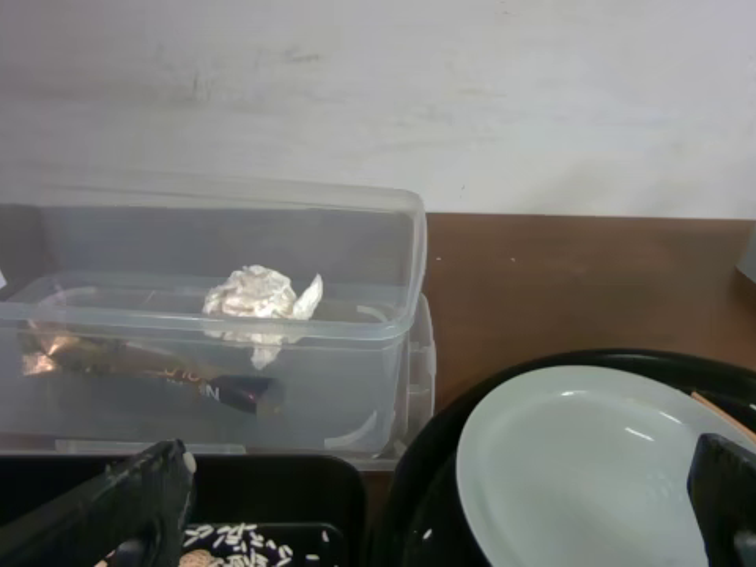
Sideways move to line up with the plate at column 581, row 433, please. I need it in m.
0.088m right.
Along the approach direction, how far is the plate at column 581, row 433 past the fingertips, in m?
0.181m.
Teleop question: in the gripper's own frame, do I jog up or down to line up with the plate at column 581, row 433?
Down.
